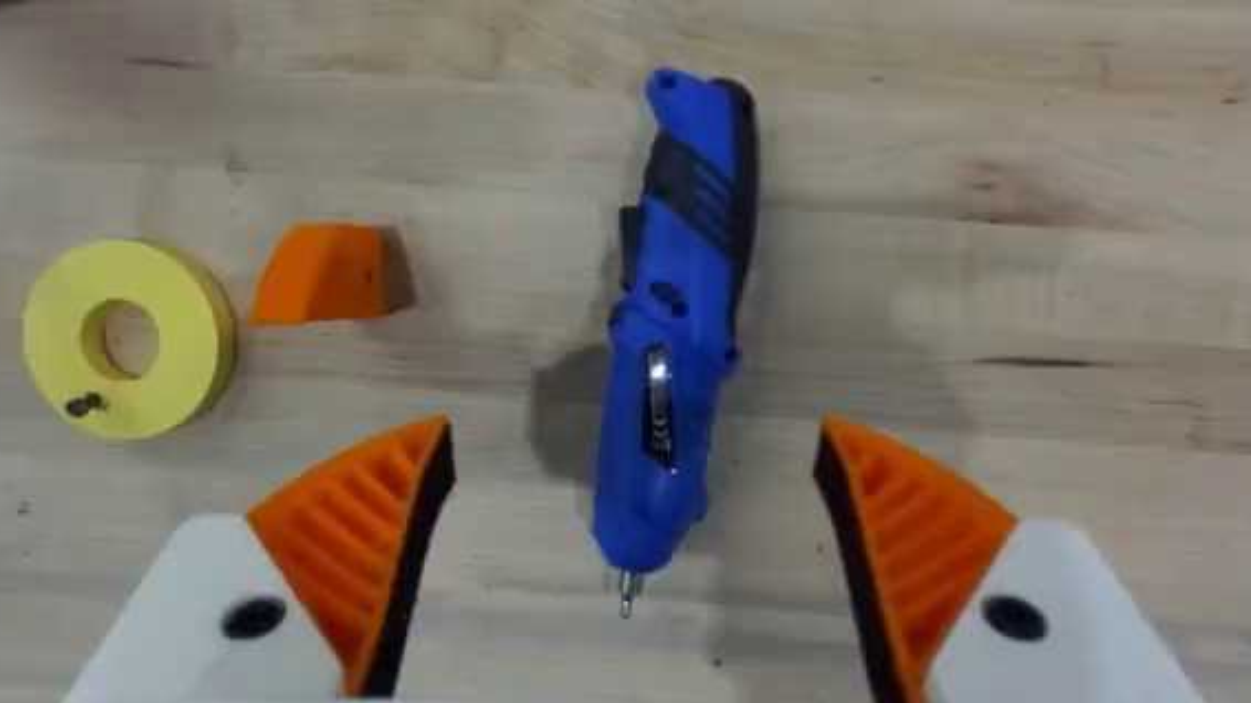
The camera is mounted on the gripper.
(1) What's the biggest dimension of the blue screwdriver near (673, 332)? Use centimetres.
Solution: It comes to about 22.5 cm.
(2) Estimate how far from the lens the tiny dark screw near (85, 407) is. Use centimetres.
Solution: Looks like 35.8 cm.
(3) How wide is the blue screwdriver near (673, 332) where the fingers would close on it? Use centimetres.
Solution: My estimate is 5.3 cm.
